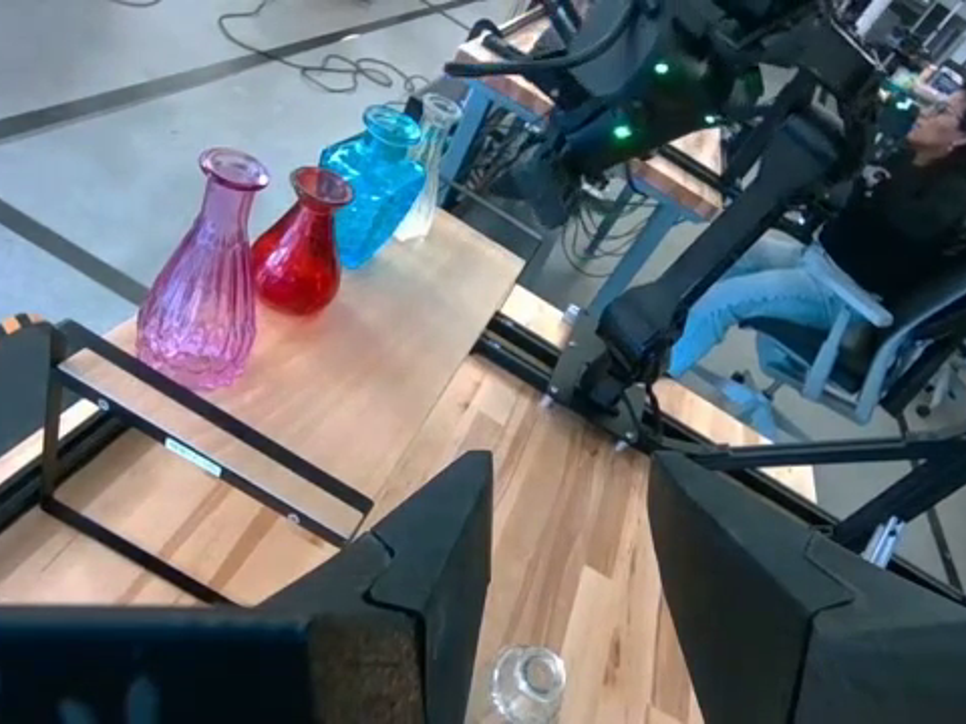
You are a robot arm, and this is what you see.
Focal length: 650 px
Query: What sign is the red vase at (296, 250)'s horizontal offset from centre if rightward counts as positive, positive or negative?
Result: negative
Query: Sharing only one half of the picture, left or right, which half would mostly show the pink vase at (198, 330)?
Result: left
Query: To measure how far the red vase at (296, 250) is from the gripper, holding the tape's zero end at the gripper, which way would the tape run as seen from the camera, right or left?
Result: left
